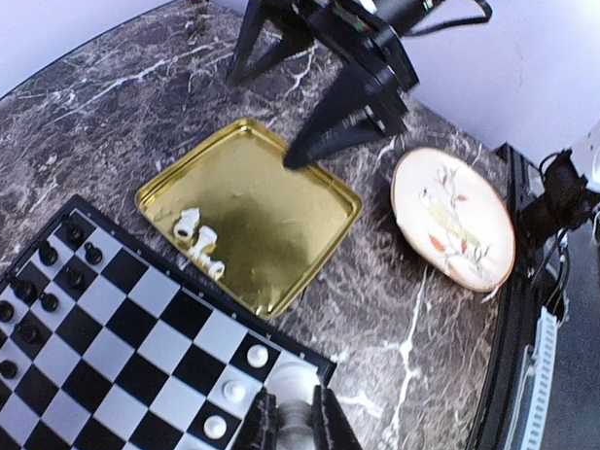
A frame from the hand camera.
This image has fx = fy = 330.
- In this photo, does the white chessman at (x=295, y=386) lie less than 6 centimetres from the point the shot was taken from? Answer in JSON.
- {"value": false}
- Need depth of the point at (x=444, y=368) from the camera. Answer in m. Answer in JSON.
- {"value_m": 0.297}
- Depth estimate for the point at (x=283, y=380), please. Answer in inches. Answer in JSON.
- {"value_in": 4.0}
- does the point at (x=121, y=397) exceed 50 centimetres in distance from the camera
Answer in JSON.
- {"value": false}
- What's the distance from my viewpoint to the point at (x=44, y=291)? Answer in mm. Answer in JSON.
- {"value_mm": 213}
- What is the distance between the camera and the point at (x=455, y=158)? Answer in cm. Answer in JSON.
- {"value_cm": 43.4}
